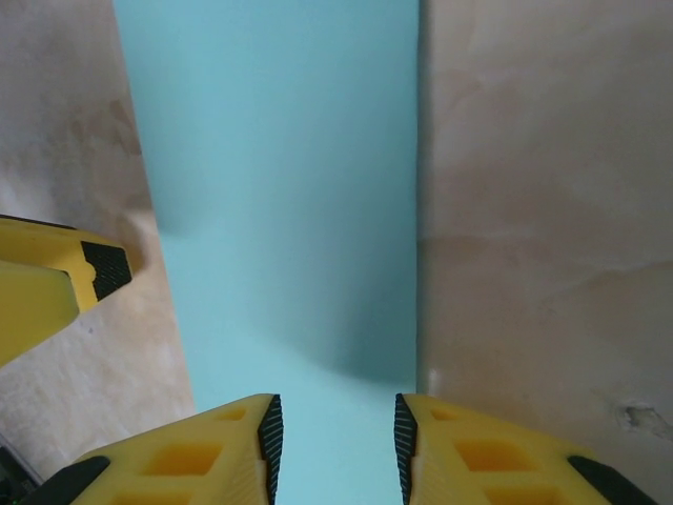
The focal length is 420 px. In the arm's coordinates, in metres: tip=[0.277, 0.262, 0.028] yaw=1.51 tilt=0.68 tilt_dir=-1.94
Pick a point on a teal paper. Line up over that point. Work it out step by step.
Teal paper: pixel (274, 104)
Going straight down, the gripper lands at: (381, 378)
Gap right in the picture ≈ -0.032 m
Gap up in the picture ≈ 0.069 m
Picture right, in the arm's axes = (cos(yaw), sin(yaw)) = (cos(1.51), sin(1.51)) = (0.061, 0.998)
Picture up, in the arm's axes = (-sin(yaw), cos(yaw)) = (-0.998, 0.061)
Move = gap right × picture right + gap up × picture up = -0.032 × (0.061, 0.998) + 0.069 × (-0.998, 0.061) = (-0.071, -0.028) m
Goal = tip + move = (0.277, 0.262) + (-0.071, -0.028) = (0.206, 0.234) m
Length of the move = √((-0.071)² + (-0.028)²) = 0.076 m
Already lined up (within 0.02 m)? 0.076 ≥ 0.02, so no
